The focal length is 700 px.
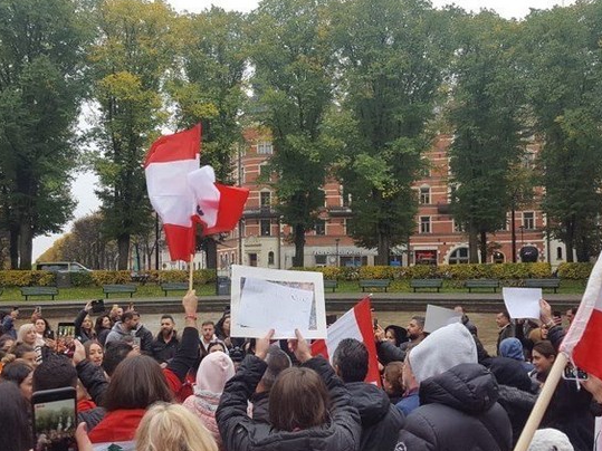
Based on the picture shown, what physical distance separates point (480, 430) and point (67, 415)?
195cm

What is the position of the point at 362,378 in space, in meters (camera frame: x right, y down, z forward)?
(0.39, 0.97, 4.41)

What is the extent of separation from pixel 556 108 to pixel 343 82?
12.1 m

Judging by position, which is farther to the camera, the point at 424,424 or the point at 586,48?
the point at 586,48

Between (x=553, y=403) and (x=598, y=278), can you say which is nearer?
(x=598, y=278)

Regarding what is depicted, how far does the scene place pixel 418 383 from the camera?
403 centimetres

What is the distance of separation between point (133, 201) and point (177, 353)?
122ft

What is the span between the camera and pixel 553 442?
3053mm

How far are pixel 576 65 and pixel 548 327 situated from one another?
32.9m

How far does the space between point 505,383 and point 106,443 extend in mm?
3013

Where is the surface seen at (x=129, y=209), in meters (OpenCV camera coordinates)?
(-10.06, -0.95, 40.99)

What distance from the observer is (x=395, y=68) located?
39.3 metres

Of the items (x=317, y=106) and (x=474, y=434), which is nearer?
(x=474, y=434)

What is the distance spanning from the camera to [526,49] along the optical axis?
128ft

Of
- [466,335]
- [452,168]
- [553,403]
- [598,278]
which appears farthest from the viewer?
[452,168]

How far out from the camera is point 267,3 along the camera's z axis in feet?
137

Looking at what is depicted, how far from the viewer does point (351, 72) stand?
3968 centimetres

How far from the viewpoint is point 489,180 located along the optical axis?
136 ft

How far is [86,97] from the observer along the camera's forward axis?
40.1 m

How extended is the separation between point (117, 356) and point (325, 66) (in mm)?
37817

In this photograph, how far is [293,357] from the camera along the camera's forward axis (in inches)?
260

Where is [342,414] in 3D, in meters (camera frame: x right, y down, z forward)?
(0.21, 0.95, 3.53)

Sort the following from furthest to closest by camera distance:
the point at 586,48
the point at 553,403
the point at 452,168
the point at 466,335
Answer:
1. the point at 452,168
2. the point at 586,48
3. the point at 553,403
4. the point at 466,335
